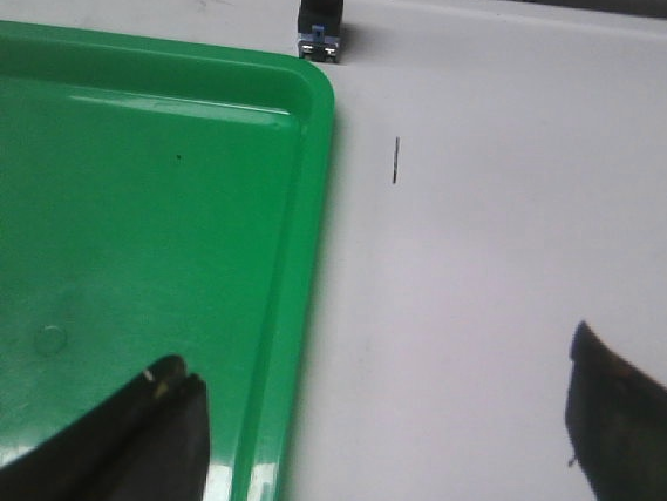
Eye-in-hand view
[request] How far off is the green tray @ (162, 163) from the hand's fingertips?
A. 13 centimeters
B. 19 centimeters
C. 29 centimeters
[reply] C
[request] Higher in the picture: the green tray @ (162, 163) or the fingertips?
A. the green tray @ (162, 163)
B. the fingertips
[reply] A
